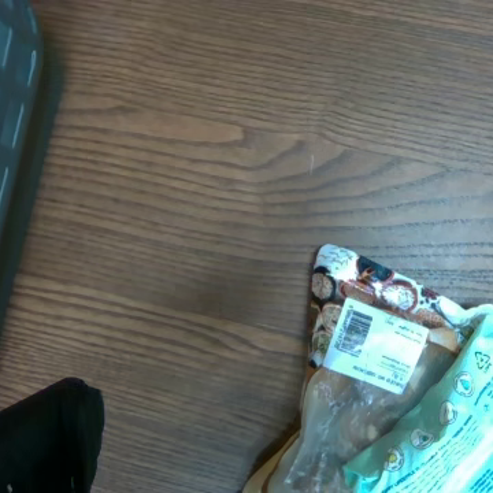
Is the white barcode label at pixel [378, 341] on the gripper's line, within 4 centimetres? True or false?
False.
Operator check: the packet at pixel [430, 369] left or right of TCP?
The lateral correction needed for the packet at pixel [430, 369] is to the right.
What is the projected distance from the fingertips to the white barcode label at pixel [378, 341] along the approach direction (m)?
The gripper's remaining advance to be level with the white barcode label at pixel [378, 341] is 0.123 metres.
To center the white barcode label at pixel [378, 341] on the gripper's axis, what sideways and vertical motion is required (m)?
The alignment correction needed for the white barcode label at pixel [378, 341] in gripper coordinates is 0.038 metres to the right and 0.079 metres down.
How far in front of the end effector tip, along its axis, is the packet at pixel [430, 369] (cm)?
The forward distance from the fingertips along the approach axis to the packet at pixel [430, 369] is 11.7 centimetres.
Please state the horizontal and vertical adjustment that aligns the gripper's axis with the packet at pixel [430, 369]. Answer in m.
The alignment correction needed for the packet at pixel [430, 369] in the tool frame is 0.066 metres to the right and 0.093 metres down.
